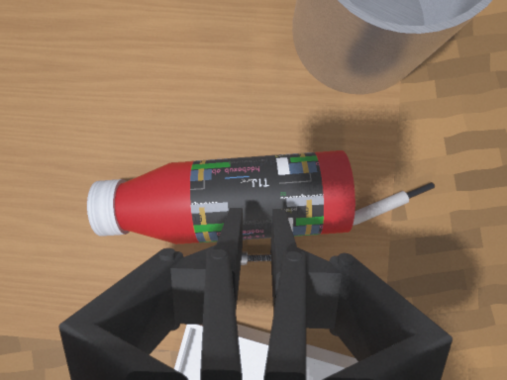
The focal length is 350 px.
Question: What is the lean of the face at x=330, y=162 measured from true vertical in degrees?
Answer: 49°

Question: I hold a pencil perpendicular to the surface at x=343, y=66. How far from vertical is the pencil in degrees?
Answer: 90°

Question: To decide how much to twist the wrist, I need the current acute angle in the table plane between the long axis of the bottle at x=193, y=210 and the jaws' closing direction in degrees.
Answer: 6°

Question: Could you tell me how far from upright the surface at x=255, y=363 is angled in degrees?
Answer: 90°

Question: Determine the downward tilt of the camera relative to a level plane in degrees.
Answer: 88°

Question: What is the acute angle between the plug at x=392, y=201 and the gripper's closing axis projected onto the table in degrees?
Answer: 25°

